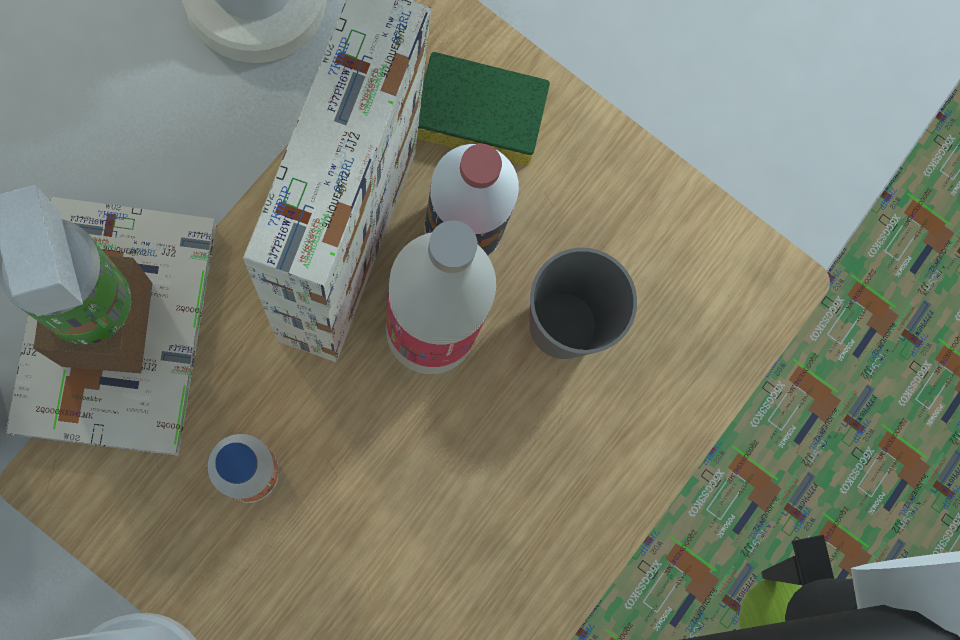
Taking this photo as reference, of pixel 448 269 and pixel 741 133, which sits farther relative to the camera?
pixel 741 133

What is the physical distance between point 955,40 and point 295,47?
1.981 feet

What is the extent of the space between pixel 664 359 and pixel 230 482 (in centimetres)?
38.6

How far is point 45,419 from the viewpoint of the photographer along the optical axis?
1.03 meters

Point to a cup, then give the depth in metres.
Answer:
[581,303], 1.103 metres

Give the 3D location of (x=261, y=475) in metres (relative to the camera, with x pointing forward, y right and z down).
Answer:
(0.973, -0.166, 0.118)

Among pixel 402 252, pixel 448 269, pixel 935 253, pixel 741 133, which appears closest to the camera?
pixel 448 269

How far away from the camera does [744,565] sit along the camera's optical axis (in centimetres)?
188.5

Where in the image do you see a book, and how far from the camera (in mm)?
[168, 349], 1051 mm

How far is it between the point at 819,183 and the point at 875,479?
0.91 metres

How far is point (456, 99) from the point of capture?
109.3cm

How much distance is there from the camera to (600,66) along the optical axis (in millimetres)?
1149

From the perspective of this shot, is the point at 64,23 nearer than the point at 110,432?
No

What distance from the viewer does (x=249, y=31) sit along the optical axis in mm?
1091

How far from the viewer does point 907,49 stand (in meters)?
1.18

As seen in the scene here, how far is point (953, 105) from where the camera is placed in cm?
205.0

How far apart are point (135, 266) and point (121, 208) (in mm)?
106

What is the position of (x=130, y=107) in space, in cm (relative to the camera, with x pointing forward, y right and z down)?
(110.6, -30.1, -18.3)

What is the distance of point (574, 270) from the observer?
1046mm
